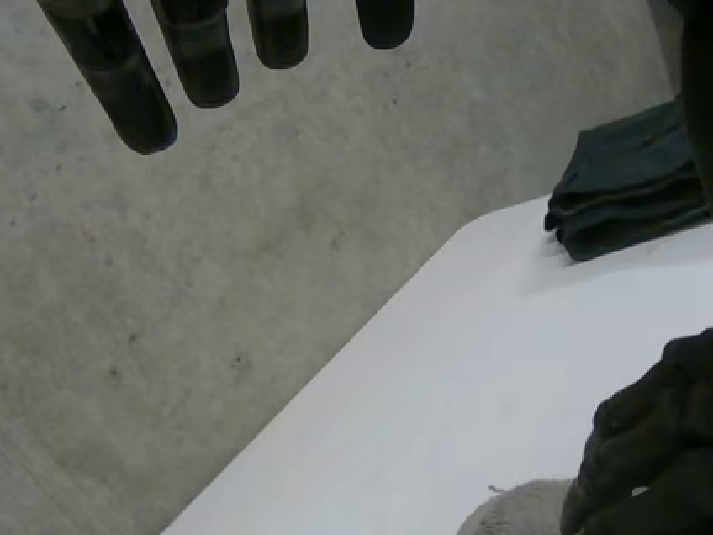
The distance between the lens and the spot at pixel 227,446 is 71.6cm.
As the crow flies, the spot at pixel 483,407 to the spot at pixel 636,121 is 38.4cm.
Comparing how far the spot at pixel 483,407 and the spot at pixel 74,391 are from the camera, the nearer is the spot at pixel 483,407.
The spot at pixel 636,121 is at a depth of 69.3cm.
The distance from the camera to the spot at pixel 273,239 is 79.9cm.
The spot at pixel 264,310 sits 77.4cm from the camera.
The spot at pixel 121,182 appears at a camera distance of 69.8cm.
